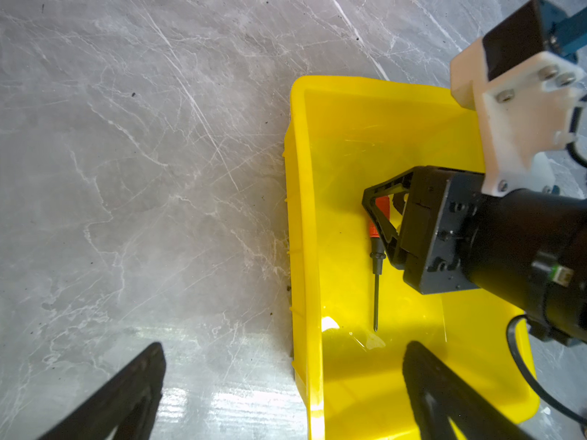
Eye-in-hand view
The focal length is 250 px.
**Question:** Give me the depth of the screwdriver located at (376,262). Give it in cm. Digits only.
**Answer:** 24.4

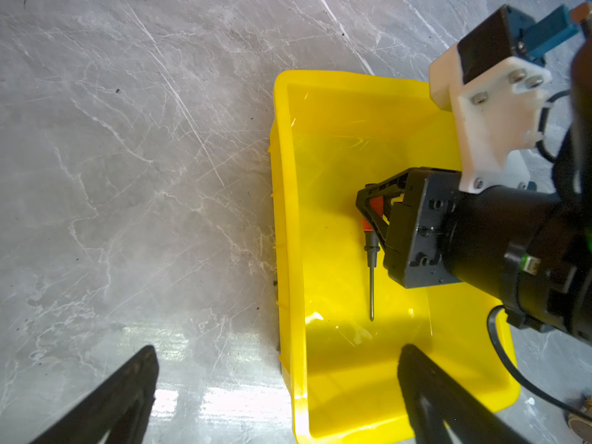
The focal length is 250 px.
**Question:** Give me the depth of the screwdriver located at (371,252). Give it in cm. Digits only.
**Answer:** 25.2

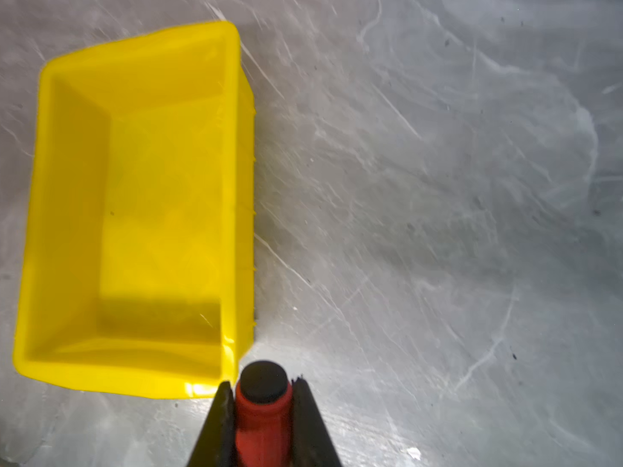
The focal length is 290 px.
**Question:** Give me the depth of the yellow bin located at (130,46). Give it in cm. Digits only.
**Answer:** 20.5

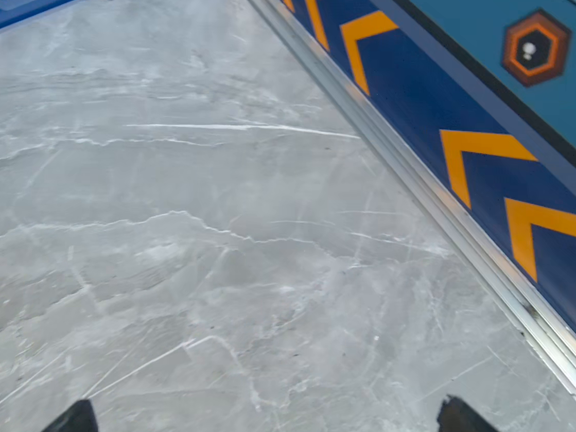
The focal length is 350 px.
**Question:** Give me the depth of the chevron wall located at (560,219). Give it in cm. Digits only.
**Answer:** 28.0

